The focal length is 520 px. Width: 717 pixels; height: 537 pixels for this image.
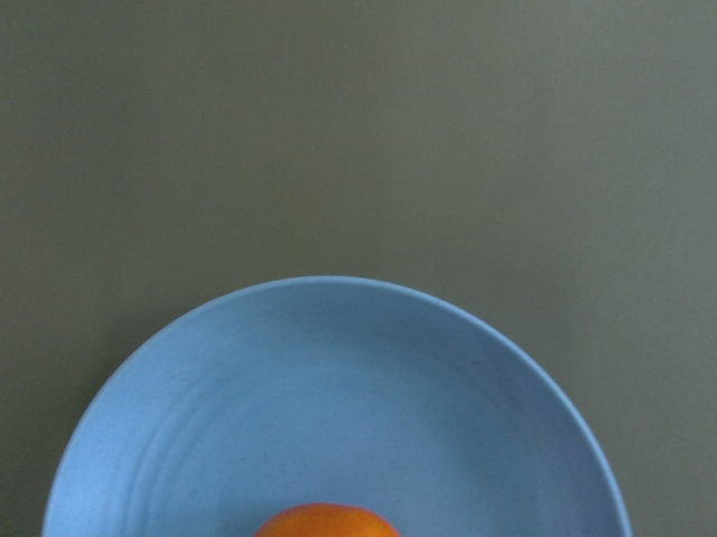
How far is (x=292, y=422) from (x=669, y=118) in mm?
211

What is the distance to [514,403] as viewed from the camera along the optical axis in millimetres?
203

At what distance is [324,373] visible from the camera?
0.225 m

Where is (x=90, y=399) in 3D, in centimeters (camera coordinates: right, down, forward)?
(-12.7, 6.3, 24.3)

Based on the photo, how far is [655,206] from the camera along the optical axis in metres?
0.222

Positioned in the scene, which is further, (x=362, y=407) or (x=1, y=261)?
(x=1, y=261)

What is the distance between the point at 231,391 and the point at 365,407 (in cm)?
5.9

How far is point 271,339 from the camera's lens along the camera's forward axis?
0.219m

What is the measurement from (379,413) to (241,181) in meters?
0.123

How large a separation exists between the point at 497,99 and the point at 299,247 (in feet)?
0.369

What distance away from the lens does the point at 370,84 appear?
0.242 metres

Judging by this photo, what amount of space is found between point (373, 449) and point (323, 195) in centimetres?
11.5

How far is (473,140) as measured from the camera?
23.4 centimetres

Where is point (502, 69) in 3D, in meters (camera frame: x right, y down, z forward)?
(0.065, -0.090, 0.235)

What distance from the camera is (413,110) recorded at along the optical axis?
23.8cm

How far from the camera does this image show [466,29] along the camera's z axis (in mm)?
239

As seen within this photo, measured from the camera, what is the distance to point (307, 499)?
22.1 cm

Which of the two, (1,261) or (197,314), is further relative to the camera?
(1,261)

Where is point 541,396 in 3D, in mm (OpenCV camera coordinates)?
(68, 49, 195)

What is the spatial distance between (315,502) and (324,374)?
54 mm
